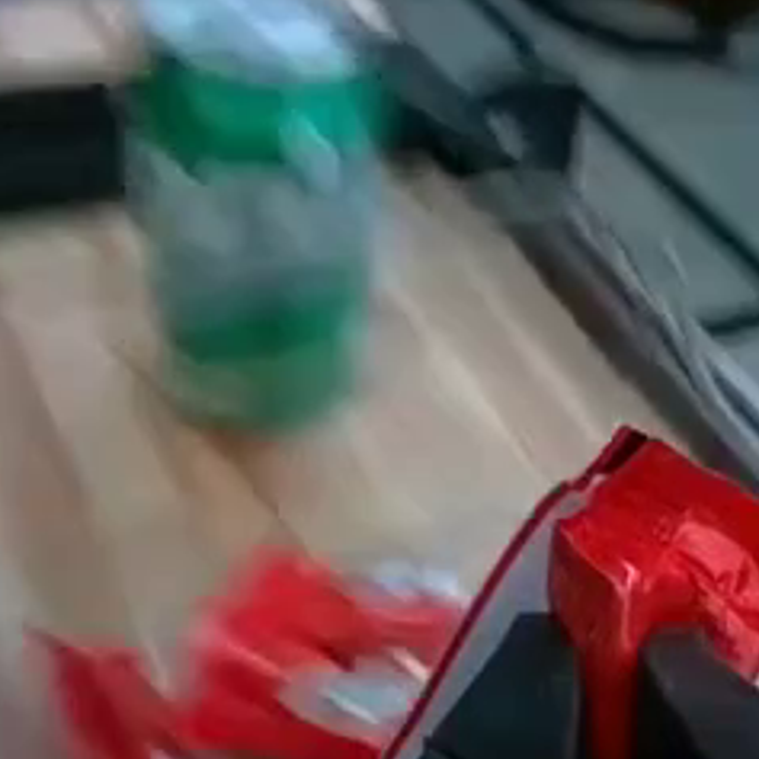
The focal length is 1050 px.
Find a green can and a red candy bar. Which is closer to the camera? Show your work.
Green can: pixel (257, 232), depth ≈ 26.3 cm
Red candy bar: pixel (638, 622), depth ≈ 9.9 cm
Depths: 9.9 < 26.3
Answer: red candy bar
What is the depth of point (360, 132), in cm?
26.5
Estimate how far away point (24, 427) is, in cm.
32.2
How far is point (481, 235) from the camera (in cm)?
42.7
